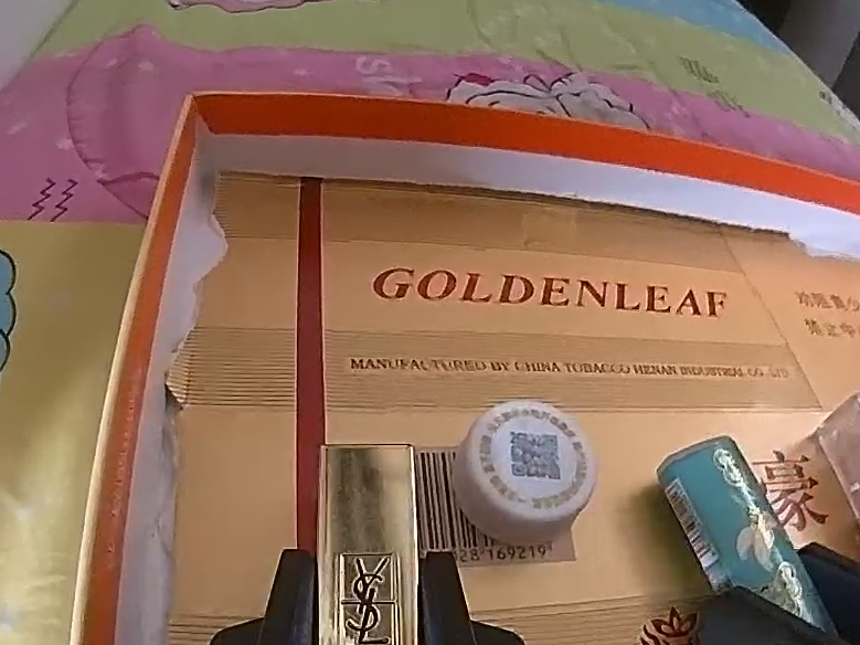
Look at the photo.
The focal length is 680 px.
With respect to the picture, does the white cap at pixel (523,473) head down or up to reach the orange-rimmed shallow box at pixel (351,268)?
up
Is the white cap at pixel (523,473) less wide than 1.3 centimeters? (Y/N)
N
Is the orange-rimmed shallow box at pixel (351,268) found to the left or right of the white cap at pixel (523,473) in this wrist-cam image?
left
